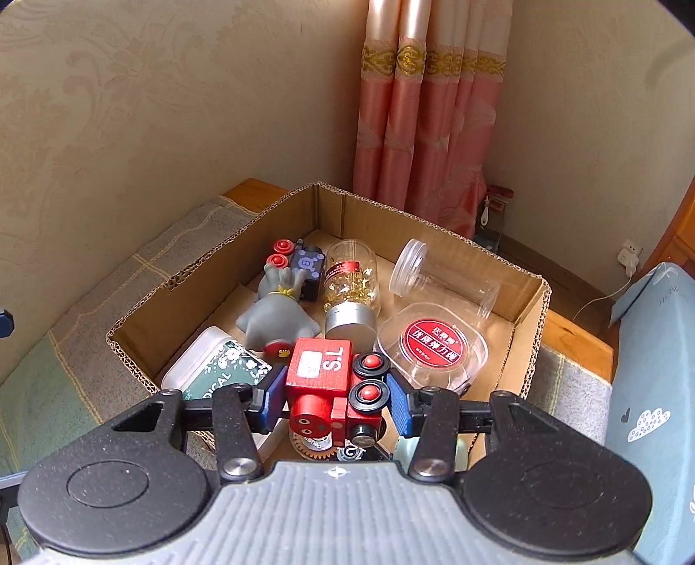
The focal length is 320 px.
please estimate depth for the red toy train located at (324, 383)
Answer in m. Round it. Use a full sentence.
From the viewpoint of this photo, the red toy train located at (324, 383) is 0.13 m away.
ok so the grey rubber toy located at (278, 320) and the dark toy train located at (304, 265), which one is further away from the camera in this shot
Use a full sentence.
Looking at the grey rubber toy located at (278, 320) and the dark toy train located at (304, 265), the one further back is the dark toy train.
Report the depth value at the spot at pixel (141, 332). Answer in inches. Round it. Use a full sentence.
From the viewpoint of this photo, the spot at pixel (141, 332) is 8 in away.
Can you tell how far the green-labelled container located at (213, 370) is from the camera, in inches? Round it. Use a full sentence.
The z-distance from the camera to the green-labelled container located at (213, 370) is 8 in.
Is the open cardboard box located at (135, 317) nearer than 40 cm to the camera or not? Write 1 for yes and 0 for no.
1
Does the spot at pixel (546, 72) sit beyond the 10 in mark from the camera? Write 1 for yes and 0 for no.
1
